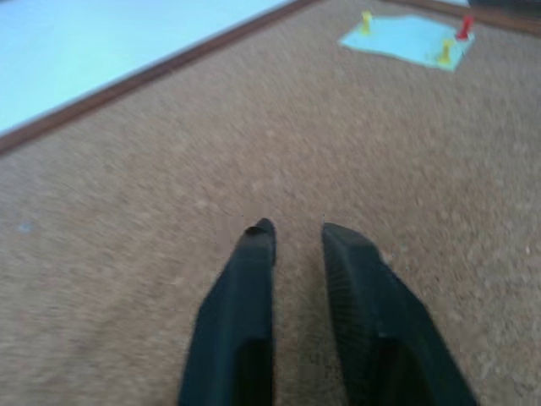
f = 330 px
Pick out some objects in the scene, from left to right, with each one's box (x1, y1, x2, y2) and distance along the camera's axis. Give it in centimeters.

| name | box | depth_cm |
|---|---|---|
| light blue paper | [340, 15, 474, 71] | 22.1 |
| yellow push pin | [361, 11, 372, 36] | 25.1 |
| yellow push pin | [437, 39, 455, 64] | 20.3 |
| red push pin | [456, 16, 474, 41] | 21.7 |

